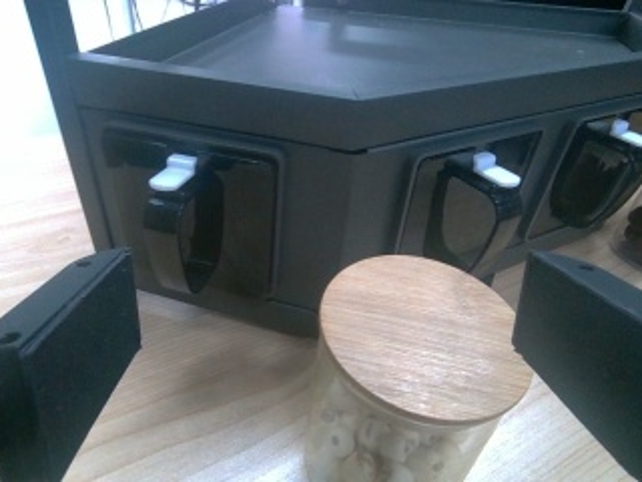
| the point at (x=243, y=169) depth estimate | 162 millimetres |
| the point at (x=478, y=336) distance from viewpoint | 126 millimetres |
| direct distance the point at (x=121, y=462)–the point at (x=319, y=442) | 80 millimetres |
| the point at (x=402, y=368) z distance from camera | 114 millimetres |
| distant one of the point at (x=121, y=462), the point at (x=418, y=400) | The point at (x=121, y=462) |
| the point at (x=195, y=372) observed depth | 197 millimetres |
